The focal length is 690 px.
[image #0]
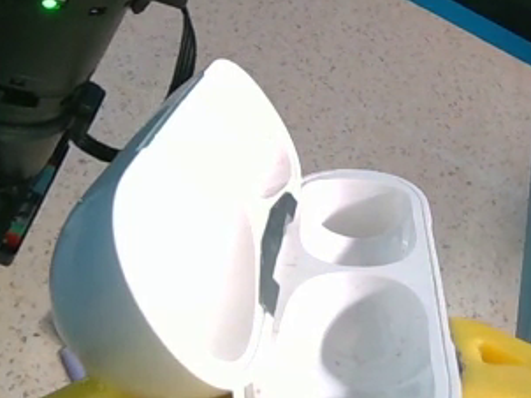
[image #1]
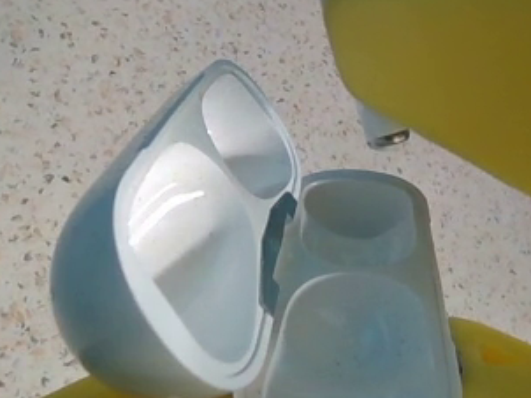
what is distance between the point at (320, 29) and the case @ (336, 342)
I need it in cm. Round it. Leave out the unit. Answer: 29
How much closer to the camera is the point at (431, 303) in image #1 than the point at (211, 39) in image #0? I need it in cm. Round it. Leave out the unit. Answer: 46
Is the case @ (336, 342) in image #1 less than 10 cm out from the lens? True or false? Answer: true
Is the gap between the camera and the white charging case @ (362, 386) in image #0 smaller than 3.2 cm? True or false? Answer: false
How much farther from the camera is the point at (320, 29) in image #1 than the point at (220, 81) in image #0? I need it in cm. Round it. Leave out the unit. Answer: 26
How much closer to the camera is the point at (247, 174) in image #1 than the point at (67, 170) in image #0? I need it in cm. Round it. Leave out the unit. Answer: 33
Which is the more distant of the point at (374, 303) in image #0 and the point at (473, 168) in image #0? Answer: point at (473, 168) in image #0
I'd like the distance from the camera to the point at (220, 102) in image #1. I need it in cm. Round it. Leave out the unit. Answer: 9
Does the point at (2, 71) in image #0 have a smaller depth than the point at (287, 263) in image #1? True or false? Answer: false
